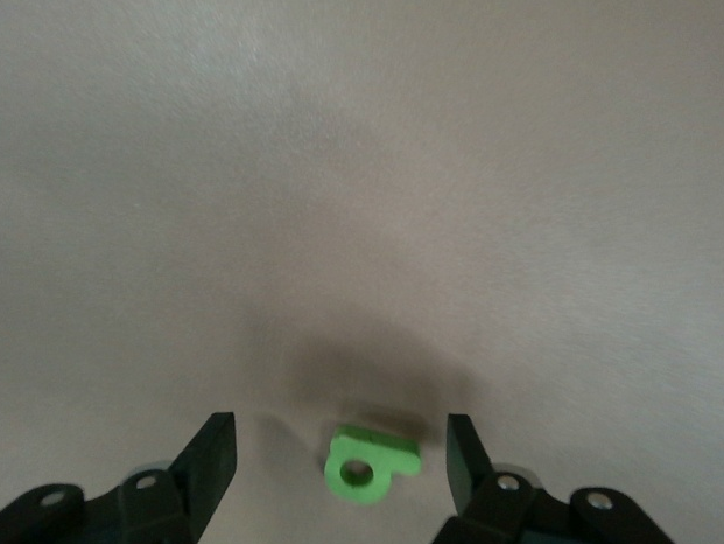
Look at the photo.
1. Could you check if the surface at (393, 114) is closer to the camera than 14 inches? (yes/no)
yes
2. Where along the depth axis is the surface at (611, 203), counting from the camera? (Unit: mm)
around 146 millimetres
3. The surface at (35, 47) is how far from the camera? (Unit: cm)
around 15.9 centimetres
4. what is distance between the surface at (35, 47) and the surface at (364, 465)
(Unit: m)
around 0.187 metres
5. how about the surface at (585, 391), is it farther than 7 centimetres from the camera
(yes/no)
yes
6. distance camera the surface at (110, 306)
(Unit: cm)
around 16.7 centimetres
